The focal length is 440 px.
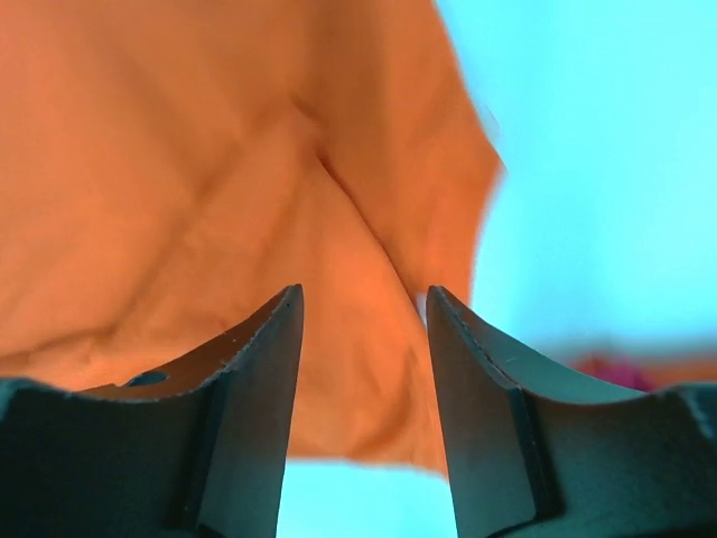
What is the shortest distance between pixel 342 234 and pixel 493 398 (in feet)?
0.54

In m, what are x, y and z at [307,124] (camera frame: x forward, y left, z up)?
(0.216, 0.030, 0.066)

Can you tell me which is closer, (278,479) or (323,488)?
(278,479)

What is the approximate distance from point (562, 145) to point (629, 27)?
0.179 ft

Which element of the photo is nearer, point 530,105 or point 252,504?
point 252,504

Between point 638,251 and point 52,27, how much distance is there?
30.9cm

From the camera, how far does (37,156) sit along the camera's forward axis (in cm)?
21.9

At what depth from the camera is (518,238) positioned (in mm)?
236

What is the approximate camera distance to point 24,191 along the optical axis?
0.739ft

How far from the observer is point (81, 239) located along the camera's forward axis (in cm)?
23.5

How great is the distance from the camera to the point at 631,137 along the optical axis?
0.21 meters

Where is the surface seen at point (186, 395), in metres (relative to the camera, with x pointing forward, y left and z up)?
(0.060, 0.025, -0.019)

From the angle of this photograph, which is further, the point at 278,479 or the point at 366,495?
the point at 366,495

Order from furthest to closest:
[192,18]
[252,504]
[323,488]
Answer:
[323,488]
[192,18]
[252,504]

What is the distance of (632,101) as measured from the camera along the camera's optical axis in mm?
210

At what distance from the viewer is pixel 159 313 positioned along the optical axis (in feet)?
0.82

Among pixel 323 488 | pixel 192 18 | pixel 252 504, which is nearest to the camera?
pixel 252 504

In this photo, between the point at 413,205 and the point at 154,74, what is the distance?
14.0 cm

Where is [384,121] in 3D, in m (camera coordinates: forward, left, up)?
(0.213, -0.008, 0.066)

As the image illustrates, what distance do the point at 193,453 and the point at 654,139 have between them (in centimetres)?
24.1

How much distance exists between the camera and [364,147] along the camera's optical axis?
0.22m

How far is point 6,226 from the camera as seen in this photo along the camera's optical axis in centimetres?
23.2

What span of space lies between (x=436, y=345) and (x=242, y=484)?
67 millimetres
